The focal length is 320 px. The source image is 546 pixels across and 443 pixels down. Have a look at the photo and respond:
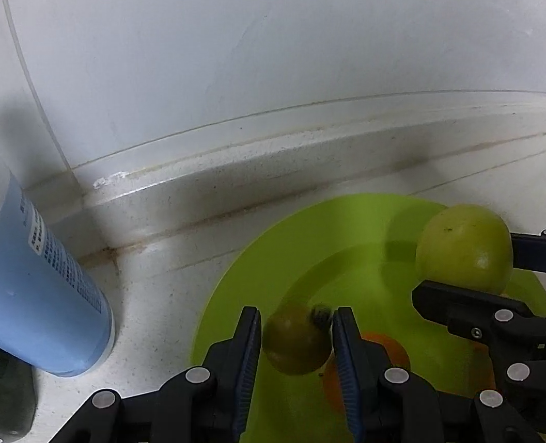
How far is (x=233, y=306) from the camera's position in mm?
153

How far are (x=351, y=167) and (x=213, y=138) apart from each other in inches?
4.05

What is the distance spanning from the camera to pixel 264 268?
167 mm

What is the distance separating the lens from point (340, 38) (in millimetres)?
158

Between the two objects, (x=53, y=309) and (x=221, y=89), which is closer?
(x=53, y=309)

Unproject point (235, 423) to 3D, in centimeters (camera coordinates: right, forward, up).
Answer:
(-1.0, 6.4, -4.8)

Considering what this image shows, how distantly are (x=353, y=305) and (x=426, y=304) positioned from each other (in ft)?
0.167

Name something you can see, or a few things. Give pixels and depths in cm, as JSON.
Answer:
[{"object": "lime-green plate", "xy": [259, 257], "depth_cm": 17.0}, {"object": "large green apple", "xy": [463, 249], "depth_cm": 11.3}, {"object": "small dark green fruit", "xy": [298, 340], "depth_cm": 10.1}]

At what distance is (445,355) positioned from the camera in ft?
0.481

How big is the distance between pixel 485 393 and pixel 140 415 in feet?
0.290

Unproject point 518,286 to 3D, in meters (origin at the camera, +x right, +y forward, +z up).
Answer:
(0.158, 0.157, -0.041)

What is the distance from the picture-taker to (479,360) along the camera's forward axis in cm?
14.2

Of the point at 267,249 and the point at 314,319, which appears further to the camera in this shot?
the point at 267,249

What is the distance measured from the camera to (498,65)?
21.1 cm

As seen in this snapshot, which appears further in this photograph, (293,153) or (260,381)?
(293,153)

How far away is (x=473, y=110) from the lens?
0.235 m

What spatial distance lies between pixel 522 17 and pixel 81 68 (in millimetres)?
332

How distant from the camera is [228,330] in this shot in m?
0.146
